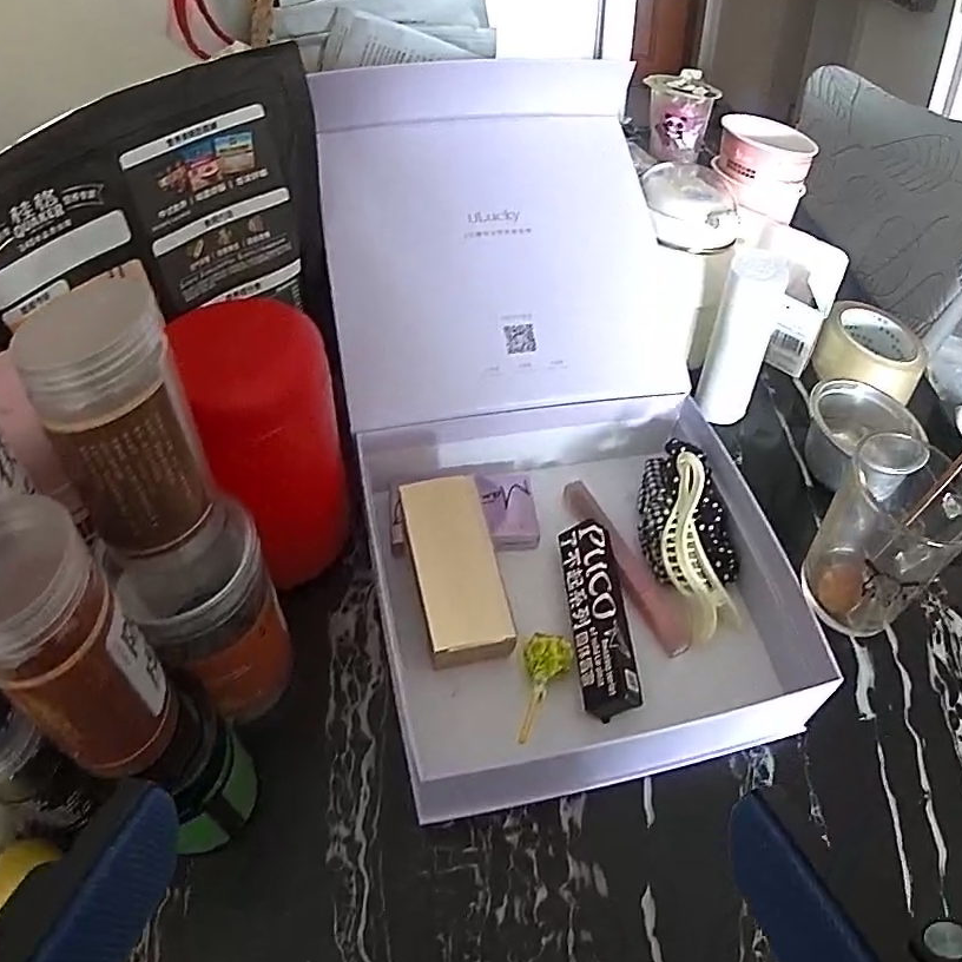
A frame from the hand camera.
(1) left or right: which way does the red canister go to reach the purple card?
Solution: right
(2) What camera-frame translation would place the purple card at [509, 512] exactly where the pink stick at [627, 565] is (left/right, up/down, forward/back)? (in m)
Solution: 0.070 m to the right, 0.033 m down and 0.018 m back
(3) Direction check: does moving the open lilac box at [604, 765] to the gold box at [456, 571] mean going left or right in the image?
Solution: left
